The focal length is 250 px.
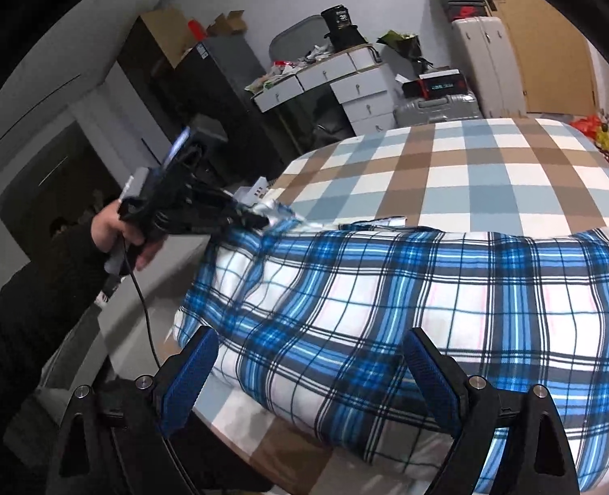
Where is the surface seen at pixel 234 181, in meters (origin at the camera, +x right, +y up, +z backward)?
(-0.670, 0.627, -2.269)

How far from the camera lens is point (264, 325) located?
0.686 ft

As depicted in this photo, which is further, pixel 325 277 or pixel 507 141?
pixel 507 141

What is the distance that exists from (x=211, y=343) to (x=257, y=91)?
1.878m

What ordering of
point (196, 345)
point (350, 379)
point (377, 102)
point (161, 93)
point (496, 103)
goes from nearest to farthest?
point (196, 345), point (350, 379), point (496, 103), point (377, 102), point (161, 93)

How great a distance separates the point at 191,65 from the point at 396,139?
5.962 feet

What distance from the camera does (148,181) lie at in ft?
0.578

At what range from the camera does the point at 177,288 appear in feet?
1.325

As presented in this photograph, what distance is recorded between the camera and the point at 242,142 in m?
1.849

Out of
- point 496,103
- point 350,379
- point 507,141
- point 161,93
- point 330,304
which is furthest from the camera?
point 161,93

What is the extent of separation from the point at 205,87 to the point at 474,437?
2.124m

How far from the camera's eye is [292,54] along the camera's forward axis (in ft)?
4.928

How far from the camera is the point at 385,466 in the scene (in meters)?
0.109

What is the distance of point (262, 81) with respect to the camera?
1.504 meters

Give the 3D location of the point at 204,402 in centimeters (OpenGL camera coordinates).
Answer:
(-10.5, -16.0, -21.0)

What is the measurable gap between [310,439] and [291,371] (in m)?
0.059

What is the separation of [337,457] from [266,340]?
0.110 m

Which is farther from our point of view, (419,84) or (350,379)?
(419,84)

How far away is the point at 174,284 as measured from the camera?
421mm

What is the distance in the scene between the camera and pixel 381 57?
1239mm

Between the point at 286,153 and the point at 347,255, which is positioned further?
the point at 286,153

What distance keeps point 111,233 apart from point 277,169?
73.22 inches

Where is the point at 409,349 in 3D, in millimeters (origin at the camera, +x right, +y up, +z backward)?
(47, -46, -100)
